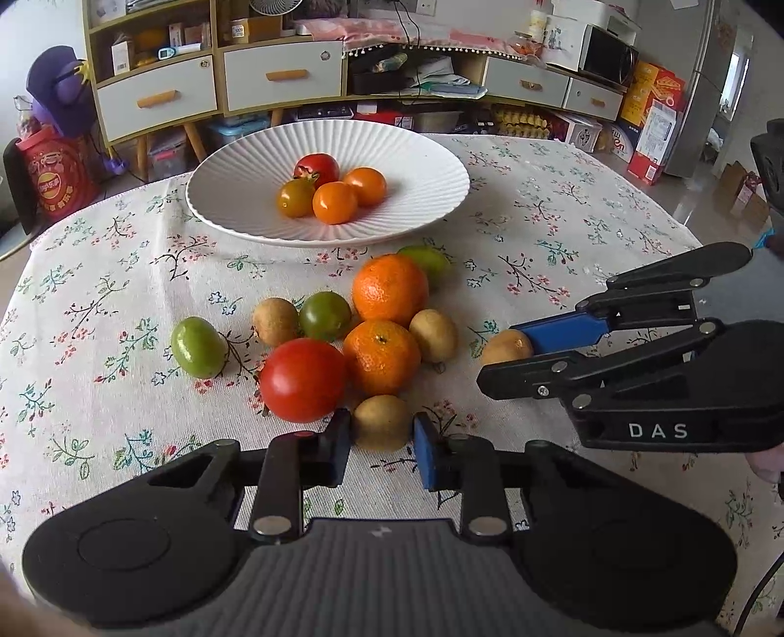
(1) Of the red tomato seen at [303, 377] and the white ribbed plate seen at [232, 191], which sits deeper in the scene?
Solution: white ribbed plate
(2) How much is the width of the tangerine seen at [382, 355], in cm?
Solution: 3.5
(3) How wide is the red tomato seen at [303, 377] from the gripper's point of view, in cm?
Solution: 3.7
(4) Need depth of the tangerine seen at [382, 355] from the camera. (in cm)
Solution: 15.9
